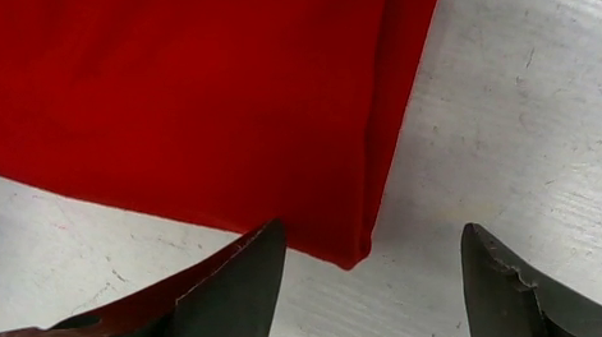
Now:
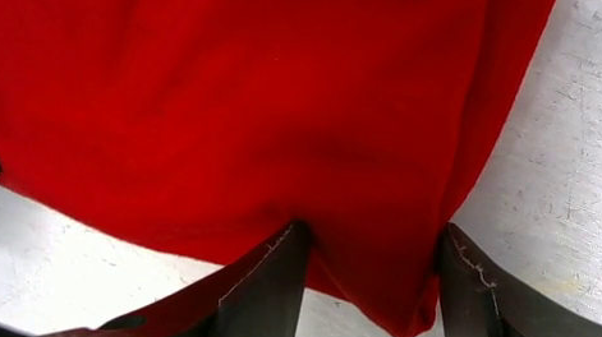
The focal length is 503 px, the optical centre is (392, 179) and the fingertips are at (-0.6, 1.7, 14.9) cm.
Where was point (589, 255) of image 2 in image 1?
[499, 181]
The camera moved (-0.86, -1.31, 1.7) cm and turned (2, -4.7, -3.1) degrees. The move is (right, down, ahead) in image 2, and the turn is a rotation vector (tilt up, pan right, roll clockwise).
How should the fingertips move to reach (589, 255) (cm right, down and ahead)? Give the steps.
Same point in image 1: (499, 181)
Lens distortion: small
Corrected for the turn = (499, 181) rotated by (-2, 4.7, 3.1) degrees = (542, 206)
Parallax in y = 206 - 255 = -49 px
Pixels from centre = 206 - 179 = 27 px
Depth = (focal length × move down - pixels from centre × move ahead) / parallax = (503 × (-1.31) - 27 × 1.7) / (-49) = (-658.93 - 45.9) / (-49) = -704.83 / (-49) = 14.4 cm
Right of the camera = (x - centre x) × depth / focal length = (589 - 392) × 14.4 / 503 = 5.6 cm
Down from the camera = (y - centre y) × depth / focal length = (255 - 179) × 14.4 / 503 = 2.2 cm
From the fingertips = (right, down, depth) - fingertips = (5.6, 2.2, 14.4) - (-0.6, 1.7, 14.9) = (6.2, 0.5, -0.5) cm
Between the fingers? no
